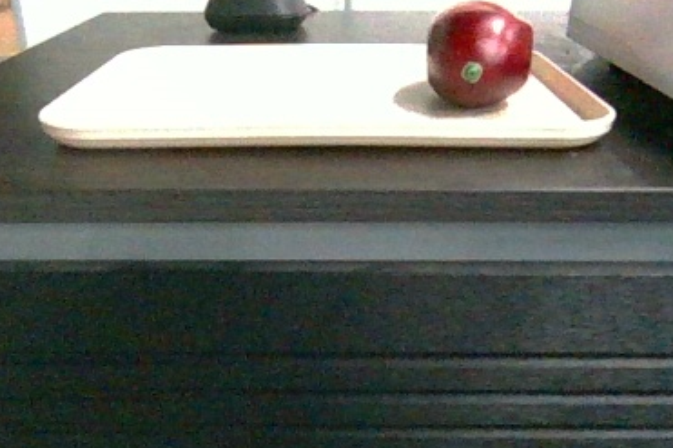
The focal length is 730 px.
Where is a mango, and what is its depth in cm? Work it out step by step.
Pixel: (477, 55)
Edge pixels: (475, 107), (483, 2)
Span in the image = √((483 − 475)² + (107 − 2)²) = 105 px
True span ≈ 6.0 cm
Distance = focal length × true span / span in the image = 730 × 6.0 / 105 = 41.7 cm
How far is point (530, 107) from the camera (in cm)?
43.4
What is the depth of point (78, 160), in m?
0.368
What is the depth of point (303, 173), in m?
0.348
